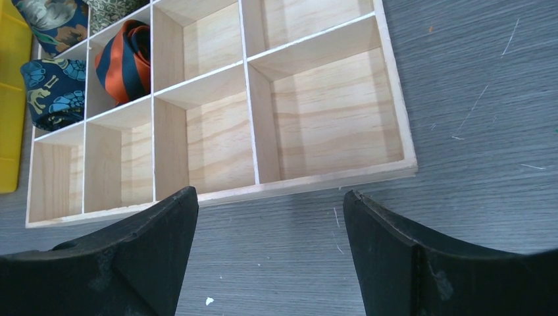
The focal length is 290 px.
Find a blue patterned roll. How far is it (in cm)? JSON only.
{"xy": [53, 91], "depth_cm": 33.0}
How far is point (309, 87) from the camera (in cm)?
26.2
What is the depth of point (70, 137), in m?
0.365
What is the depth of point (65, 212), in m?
0.387
